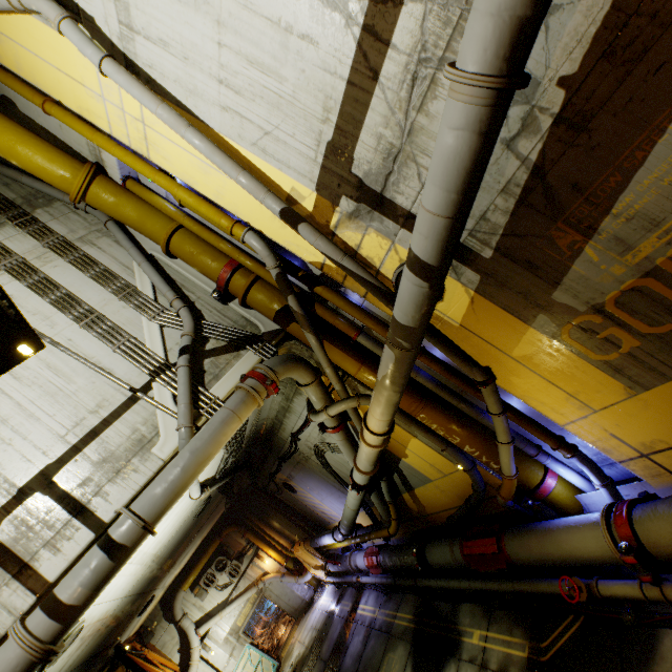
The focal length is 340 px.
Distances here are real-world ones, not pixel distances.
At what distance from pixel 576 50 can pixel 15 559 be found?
8767 millimetres

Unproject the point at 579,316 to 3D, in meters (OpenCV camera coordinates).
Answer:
(3.20, -0.26, 4.42)

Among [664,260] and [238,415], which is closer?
[664,260]

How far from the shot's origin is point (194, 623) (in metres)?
17.9

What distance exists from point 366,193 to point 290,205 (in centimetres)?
145

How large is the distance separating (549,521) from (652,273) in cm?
507

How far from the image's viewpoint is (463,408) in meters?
6.72

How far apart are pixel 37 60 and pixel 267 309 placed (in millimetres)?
6264

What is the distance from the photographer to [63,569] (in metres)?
4.71

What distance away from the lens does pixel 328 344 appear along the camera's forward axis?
23.6 ft

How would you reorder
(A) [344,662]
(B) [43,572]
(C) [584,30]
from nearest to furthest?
(C) [584,30] < (B) [43,572] < (A) [344,662]

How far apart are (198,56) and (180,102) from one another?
2.89 ft

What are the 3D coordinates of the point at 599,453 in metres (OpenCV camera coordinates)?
(4.92, 2.19, 6.28)

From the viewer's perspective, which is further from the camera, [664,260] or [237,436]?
[237,436]

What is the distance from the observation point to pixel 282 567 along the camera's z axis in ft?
65.1

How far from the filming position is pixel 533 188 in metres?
3.77

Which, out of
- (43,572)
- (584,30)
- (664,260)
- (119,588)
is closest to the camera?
(584,30)

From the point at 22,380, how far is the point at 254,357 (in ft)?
13.1

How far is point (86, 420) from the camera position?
5.80 m

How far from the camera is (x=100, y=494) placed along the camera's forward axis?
5.29m

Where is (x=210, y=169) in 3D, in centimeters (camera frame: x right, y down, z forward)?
(-222, -294, 594)

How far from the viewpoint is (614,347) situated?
14.6 ft

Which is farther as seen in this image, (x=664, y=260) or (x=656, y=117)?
(x=664, y=260)
